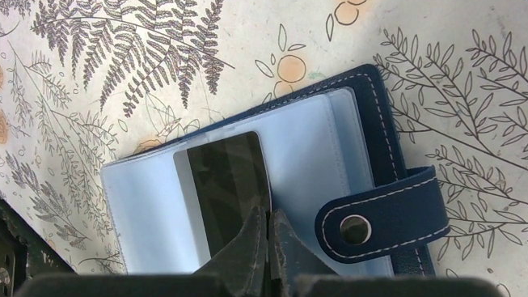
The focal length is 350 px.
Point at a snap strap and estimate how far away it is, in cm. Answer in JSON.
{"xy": [374, 222], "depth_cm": 11.6}
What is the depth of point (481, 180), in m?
0.116
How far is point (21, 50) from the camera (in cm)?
23.7
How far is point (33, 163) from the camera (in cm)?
25.6
